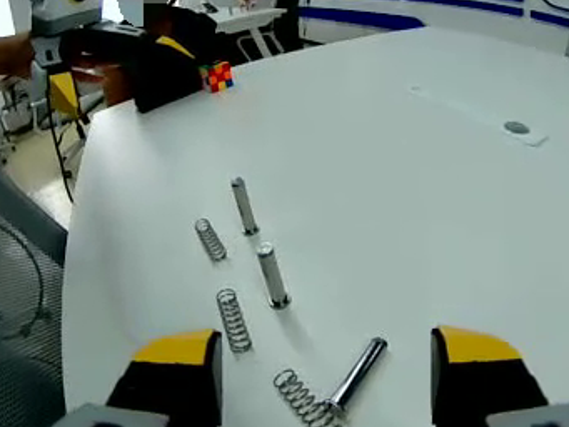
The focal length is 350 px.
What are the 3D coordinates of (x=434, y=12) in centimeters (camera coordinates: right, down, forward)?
(115.7, -156.6, 225.2)

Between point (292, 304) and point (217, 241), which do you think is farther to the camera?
point (217, 241)

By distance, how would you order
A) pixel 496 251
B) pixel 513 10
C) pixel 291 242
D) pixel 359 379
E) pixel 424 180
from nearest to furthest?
pixel 359 379, pixel 496 251, pixel 291 242, pixel 424 180, pixel 513 10

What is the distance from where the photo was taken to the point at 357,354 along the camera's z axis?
0.218 meters

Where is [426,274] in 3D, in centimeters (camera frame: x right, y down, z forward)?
(11.0, 5.0, 25.9)

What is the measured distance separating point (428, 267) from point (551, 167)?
0.745 feet

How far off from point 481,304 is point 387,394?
0.320ft

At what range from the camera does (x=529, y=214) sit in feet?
0.918

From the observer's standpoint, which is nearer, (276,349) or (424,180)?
(276,349)

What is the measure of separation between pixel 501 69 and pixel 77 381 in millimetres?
871

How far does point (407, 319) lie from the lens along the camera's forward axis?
0.231m

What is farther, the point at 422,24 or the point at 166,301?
the point at 422,24

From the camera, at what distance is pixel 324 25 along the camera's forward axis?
3765 mm

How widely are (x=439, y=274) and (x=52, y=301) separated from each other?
38.5 cm

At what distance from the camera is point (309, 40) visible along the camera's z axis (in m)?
4.202

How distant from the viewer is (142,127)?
629 millimetres

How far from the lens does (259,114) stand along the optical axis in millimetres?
571

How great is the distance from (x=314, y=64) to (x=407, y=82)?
0.267m

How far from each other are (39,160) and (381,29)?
3542 mm

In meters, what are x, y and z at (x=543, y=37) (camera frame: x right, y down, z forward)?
(1.584, -1.054, 1.537)

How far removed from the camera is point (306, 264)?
29.3 centimetres

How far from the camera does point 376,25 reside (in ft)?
9.724

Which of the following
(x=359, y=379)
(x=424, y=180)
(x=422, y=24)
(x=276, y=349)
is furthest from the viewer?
(x=422, y=24)
